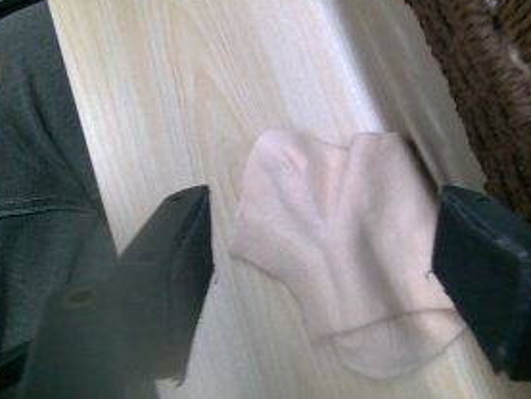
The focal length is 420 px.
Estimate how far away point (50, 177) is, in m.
0.32
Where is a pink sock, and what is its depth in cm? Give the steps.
Pixel: (342, 248)
Edge pixels: (311, 135), (369, 377)
Size in pixels = √((369 − 311)² + (377 − 135)²) = 249 px
Actual size ≈ 11.5 cm
Depth = focal length × actual size ÷ size in pixels = 420 × 11.5 ÷ 249 = 19.4 cm
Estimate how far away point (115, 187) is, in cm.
21.8
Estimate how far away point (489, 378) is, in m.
0.18
